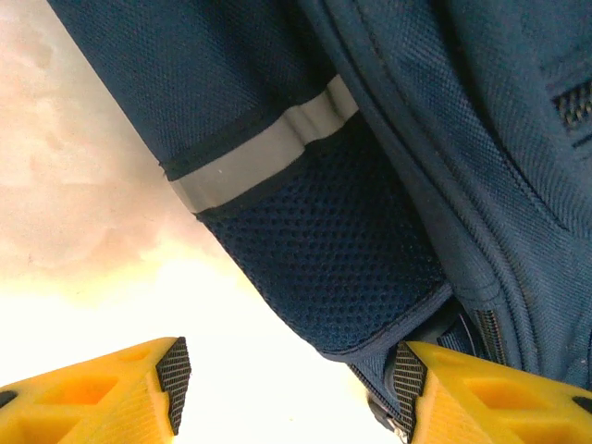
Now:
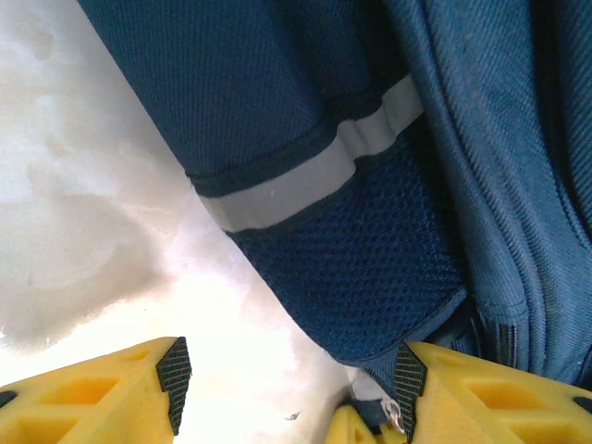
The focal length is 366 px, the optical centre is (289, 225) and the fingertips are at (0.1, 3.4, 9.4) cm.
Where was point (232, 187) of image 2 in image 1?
[187, 168]
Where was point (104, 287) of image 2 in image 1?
[97, 268]
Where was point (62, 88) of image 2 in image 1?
[59, 91]
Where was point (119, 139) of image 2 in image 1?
[108, 135]
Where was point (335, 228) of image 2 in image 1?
[292, 209]
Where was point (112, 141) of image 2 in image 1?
[102, 136]
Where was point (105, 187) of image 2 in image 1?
[96, 177]
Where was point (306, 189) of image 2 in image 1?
[252, 165]
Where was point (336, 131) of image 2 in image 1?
[280, 115]
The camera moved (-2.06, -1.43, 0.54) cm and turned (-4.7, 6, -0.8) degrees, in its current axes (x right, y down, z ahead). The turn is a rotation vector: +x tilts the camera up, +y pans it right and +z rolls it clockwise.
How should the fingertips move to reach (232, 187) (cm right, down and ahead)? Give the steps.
Match in image 1: (187, 168)
Lens distortion: small
With the camera's turn undone = (187, 168) rotated by (4.7, -6, 0.8) degrees = (143, 132)
Disparity in x = 143 - 232 = -89 px
Pixels from centre = 143 - 289 = -146 px
Depth = (focal length * move right - pixels from centre * move ahead) / disparity = (366 * (-2.06) - (-146) * 0.54) / (-89) = (-753.96 - (-78.84)) / (-89) = -675.12 / (-89) = 7.6 cm
Right of the camera = (x - centre x) * depth / focal length = (232 - 289) * 7.6 / 366 = -1.2 cm
Down from the camera = (y - centre y) * depth / focal length = (187 - 225) * 7.6 / 366 = -0.8 cm
Offset = (right, down, depth) - fingertips = (-1.2, -0.8, 7.6) - (0.1, 3.4, 9.4) = (-1.3, -4.2, -1.8) cm
Between the fingers? no
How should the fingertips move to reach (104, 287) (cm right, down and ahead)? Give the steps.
Match in image 1: (97, 268)
Lens distortion: small
With the camera's turn undone = (97, 268) rotated by (4.7, -6, 0.8) degrees = (46, 236)
Disparity in x = 46 - 104 = -58 px
Pixels from centre = 46 - 289 = -243 px
Depth = (focal length * move right - pixels from centre * move ahead) / disparity = (366 * (-2.06) - (-243) * 0.54) / (-58) = (-753.96 - (-131.22)) / (-58) = -622.74 / (-58) = 10.7 cm
Right of the camera = (x - centre x) * depth / focal length = (104 - 289) * 10.7 / 366 = -5.4 cm
Down from the camera = (y - centre y) * depth / focal length = (287 - 225) * 10.7 / 366 = 1.8 cm
Offset = (right, down, depth) - fingertips = (-5.4, 1.8, 10.7) - (0.1, 3.4, 9.4) = (-5.5, -1.6, 1.3) cm
Between the fingers? no
